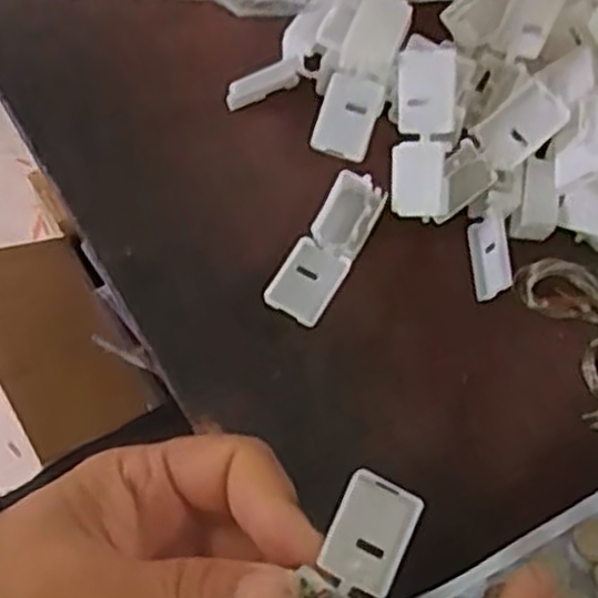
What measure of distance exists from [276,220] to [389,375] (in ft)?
0.222

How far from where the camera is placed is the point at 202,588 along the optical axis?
0.205 m

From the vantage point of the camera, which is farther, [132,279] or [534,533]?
[132,279]

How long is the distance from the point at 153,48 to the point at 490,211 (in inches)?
5.47

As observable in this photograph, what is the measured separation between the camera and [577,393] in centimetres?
28.7

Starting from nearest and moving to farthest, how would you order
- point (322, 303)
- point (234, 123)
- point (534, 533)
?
point (534, 533) → point (322, 303) → point (234, 123)

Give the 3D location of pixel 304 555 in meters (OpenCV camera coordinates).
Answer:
(0.001, 0.065, 0.213)

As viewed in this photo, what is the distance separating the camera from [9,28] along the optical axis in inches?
12.93

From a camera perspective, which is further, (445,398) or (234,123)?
(234,123)

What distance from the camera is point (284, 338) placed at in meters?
0.290

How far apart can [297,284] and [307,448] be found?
54 mm

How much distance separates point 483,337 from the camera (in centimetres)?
29.1

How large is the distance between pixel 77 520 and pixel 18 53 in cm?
18.7

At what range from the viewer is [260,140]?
1.023 feet

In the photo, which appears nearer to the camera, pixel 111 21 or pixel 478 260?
pixel 478 260

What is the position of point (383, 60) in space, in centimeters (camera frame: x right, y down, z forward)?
(2.9, -8.1, 29.5)

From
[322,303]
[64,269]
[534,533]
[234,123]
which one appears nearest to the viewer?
[534,533]

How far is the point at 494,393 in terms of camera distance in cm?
28.7

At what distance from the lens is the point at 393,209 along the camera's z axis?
0.295 meters

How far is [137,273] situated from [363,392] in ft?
0.291

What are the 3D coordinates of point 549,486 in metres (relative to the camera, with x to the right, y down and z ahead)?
(0.082, 0.062, 0.279)

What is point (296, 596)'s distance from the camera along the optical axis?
0.652 feet

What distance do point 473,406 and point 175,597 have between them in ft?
0.413
